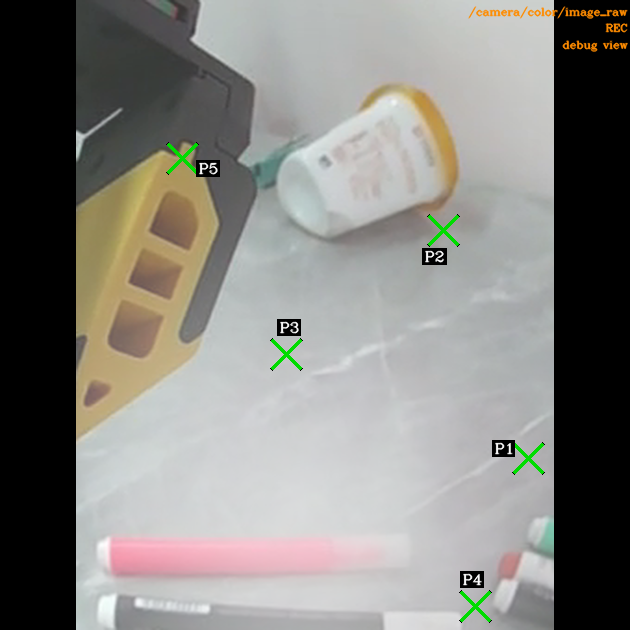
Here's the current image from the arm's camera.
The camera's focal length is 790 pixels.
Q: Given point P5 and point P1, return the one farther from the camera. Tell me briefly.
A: Farther: point P1
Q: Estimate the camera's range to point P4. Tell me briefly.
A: Approximately 12.4 inches.
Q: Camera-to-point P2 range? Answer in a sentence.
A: The depth is 22.6 inches.
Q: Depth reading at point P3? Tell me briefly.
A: Close to 17.5 inches.
